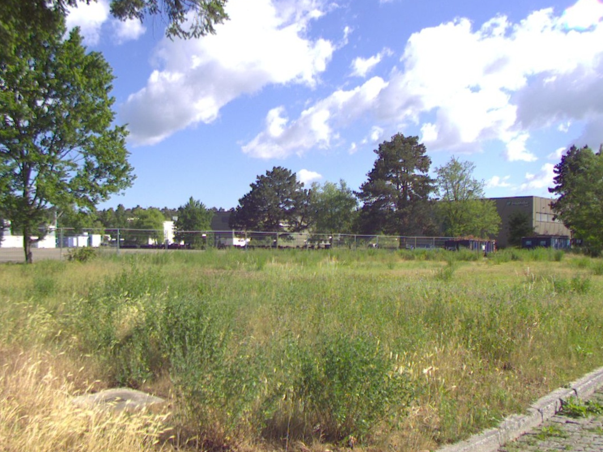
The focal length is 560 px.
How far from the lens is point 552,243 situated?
51942 mm

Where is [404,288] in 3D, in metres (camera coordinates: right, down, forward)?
(2.07, 1.24, 11.92)

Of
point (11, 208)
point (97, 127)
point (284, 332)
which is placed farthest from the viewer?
point (97, 127)

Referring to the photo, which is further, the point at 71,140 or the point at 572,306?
the point at 71,140

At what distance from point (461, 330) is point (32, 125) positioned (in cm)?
2318

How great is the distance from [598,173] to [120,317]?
56.5m

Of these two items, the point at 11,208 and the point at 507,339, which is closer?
the point at 507,339

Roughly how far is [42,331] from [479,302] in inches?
285

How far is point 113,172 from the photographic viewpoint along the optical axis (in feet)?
89.2

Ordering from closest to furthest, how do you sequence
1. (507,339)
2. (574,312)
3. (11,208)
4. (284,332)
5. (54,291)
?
(507,339) → (284,332) → (574,312) → (54,291) → (11,208)

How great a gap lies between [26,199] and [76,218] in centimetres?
411

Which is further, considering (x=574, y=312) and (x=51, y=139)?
(x=51, y=139)

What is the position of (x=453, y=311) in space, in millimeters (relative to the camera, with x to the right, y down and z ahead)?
(2169, 1202, 8502)

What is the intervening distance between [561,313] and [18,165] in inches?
977

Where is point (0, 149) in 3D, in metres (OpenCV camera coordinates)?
(-13.40, -3.33, 23.74)

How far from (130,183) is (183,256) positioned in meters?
4.97

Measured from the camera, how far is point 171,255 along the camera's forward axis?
28.0 m

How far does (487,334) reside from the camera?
23.4 ft

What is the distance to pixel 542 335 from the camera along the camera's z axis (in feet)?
25.3

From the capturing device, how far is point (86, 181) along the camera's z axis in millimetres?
23308

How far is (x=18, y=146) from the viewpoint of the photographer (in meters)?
22.3

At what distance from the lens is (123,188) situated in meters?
26.8

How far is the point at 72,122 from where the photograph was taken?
2264cm
